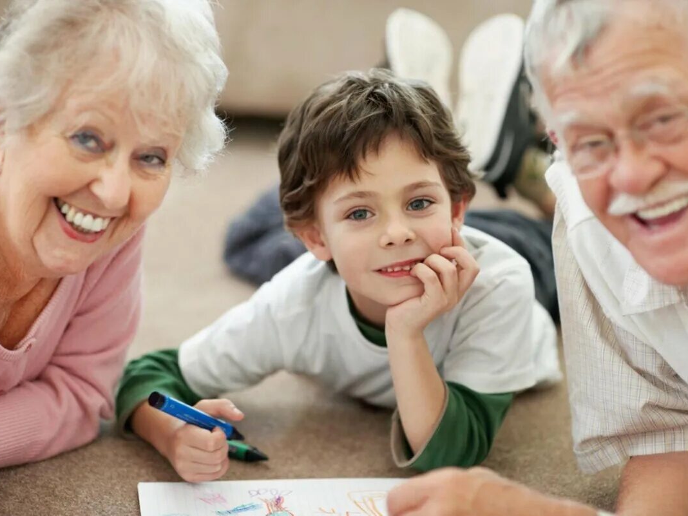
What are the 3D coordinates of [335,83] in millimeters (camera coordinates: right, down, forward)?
(-11, -243, 1366)

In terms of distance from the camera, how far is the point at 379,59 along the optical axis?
2.84m

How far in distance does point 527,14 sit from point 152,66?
1926mm

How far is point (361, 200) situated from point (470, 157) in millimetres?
203

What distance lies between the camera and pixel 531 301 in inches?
55.3

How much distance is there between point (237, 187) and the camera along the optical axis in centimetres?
254

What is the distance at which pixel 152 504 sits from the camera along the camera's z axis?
3.97 feet

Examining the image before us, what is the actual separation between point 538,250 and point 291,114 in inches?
25.3

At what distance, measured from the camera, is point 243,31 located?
2813mm

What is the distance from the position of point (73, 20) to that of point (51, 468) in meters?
0.59

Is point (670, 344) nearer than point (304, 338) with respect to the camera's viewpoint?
Yes

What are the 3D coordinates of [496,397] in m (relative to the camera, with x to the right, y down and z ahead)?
(0.21, 0.19, 1.35)

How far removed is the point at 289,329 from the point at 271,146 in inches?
58.0

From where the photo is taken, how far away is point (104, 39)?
1050 mm

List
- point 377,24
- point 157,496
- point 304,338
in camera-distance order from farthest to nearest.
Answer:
point 377,24 → point 304,338 → point 157,496

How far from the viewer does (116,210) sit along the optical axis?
1.11 m

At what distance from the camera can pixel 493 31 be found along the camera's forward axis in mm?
2231

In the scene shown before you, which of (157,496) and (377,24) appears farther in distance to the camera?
(377,24)

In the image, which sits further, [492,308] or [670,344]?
[492,308]

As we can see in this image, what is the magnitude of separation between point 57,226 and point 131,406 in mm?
371

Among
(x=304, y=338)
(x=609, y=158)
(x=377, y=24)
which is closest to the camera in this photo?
(x=609, y=158)

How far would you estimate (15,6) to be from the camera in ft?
3.66

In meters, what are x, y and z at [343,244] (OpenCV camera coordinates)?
(0.00, -0.02, 1.29)
